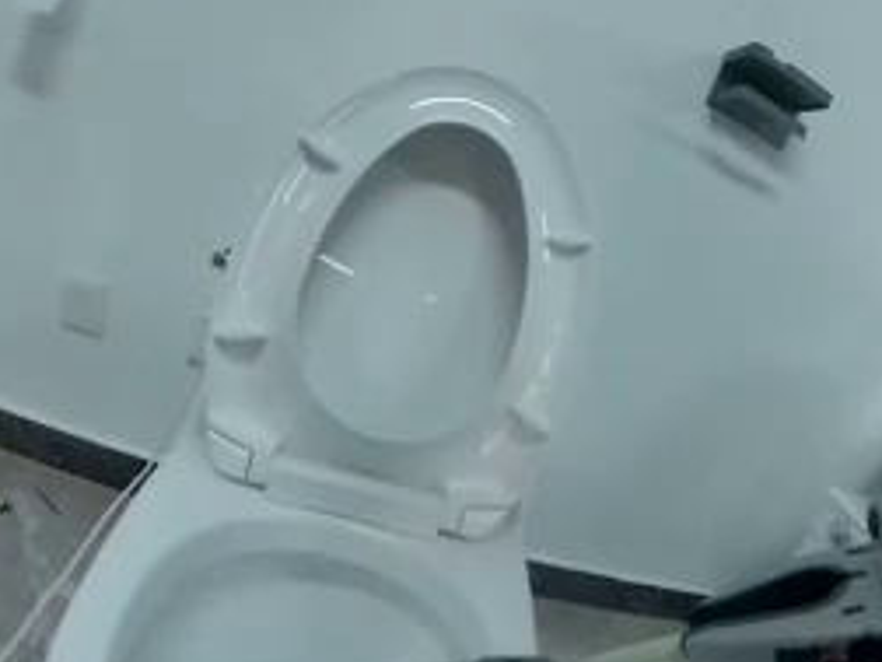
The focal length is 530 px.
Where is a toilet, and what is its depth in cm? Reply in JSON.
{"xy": [323, 530], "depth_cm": 49.3}
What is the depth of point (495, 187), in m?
0.52
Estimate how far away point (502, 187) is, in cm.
51.7
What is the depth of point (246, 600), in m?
0.49
